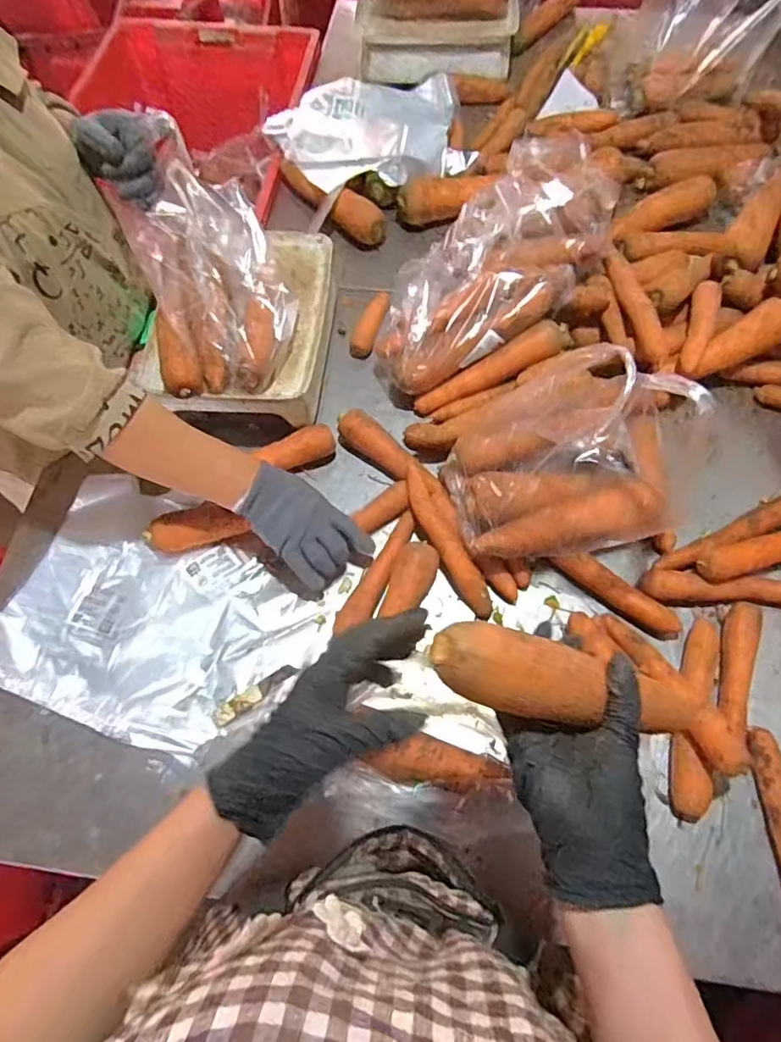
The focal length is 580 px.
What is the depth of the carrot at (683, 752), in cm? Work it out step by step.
Endpoints: (696, 619), (689, 823)
Physical size: about 21.2 cm
Apparent size = sqrt((696 - 689)^2 + (823 - 619)^2) = 204 px
Depth = focal length * physical size / apparent size = 580 * 21.2 / 204 = 60.3 cm
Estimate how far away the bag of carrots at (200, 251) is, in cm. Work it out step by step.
Endpoints: (134, 110), (264, 391)
Physical size: about 36.6 cm
Apparent size = sqrt((264 - 134)^2 + (391 - 110)^2) = 310 px
Depth = focal length * physical size / apparent size = 580 * 36.6 / 310 = 68.5 cm
